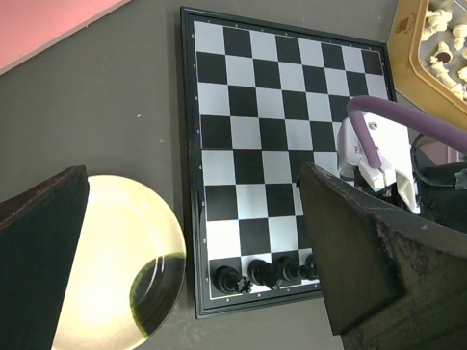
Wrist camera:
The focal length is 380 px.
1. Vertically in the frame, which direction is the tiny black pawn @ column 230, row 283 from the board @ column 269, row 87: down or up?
down
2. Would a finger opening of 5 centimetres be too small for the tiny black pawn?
no
